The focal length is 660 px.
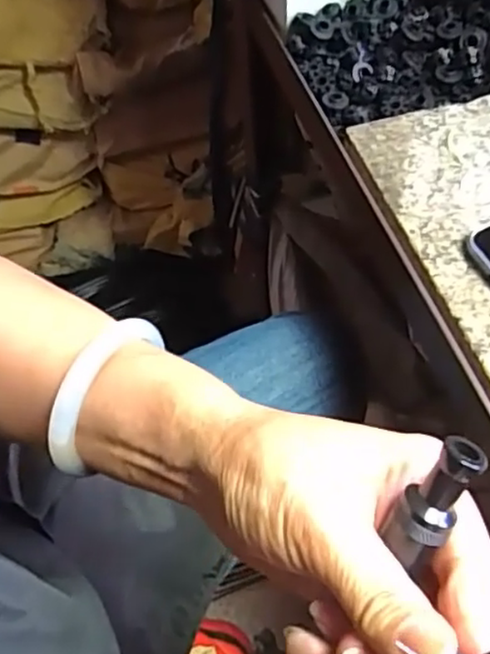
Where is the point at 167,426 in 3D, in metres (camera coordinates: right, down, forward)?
(-0.028, 0.036, 0.249)

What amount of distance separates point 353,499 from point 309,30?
39.8 centimetres

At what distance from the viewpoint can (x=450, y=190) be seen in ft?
1.296

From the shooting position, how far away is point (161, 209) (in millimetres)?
1322

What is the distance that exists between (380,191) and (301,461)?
23.5 centimetres

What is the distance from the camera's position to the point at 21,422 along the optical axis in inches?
11.39

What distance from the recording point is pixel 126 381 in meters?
0.261

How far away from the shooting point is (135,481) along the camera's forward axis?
0.271 metres

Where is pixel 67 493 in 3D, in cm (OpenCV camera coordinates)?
(-11.3, 10.6, 44.7)

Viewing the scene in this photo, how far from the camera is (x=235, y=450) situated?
0.226 metres

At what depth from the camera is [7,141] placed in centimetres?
120.6

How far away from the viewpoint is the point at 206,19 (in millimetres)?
1028

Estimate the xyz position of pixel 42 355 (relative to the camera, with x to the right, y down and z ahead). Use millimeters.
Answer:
(-81, 10, 276)

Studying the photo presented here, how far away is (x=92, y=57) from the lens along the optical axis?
97.5 centimetres
